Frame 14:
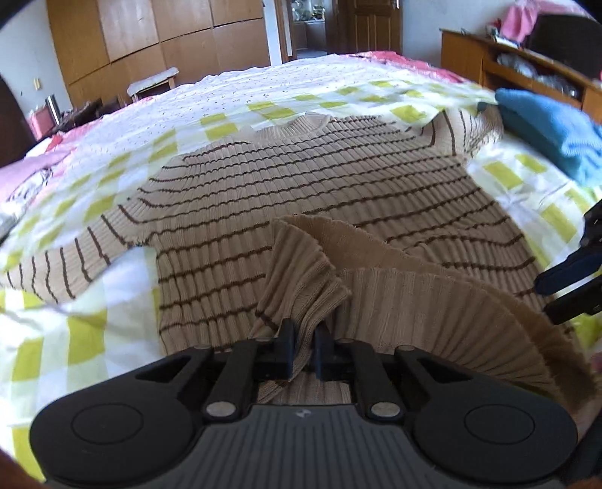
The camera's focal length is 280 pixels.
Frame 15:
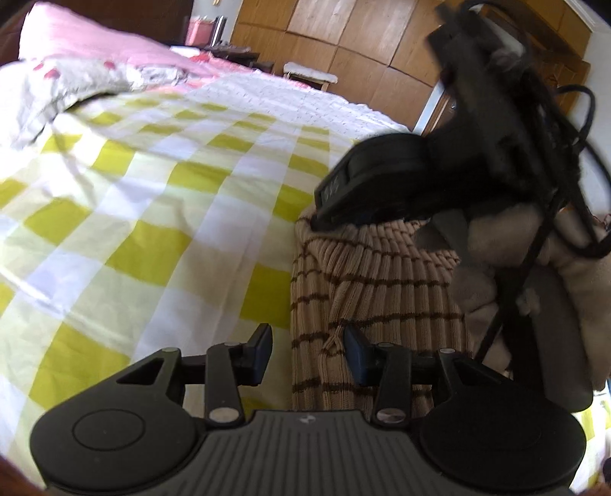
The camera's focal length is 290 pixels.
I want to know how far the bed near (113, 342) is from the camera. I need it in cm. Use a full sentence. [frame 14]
Relative to the camera, the bed near (113, 342) sits at a depth of 20.0 cm.
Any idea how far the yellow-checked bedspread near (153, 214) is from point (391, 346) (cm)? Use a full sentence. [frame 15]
distance from the yellow-checked bedspread near (153, 214) to point (391, 346) is roughly 21.7 cm
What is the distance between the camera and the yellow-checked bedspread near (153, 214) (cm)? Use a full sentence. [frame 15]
The yellow-checked bedspread near (153, 214) lies at roughly 22.0 cm from the camera.
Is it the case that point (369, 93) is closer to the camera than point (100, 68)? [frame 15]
No.
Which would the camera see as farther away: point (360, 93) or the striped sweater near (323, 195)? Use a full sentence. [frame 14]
Between the striped sweater near (323, 195) and point (360, 93), the one that lies farther from the camera is point (360, 93).
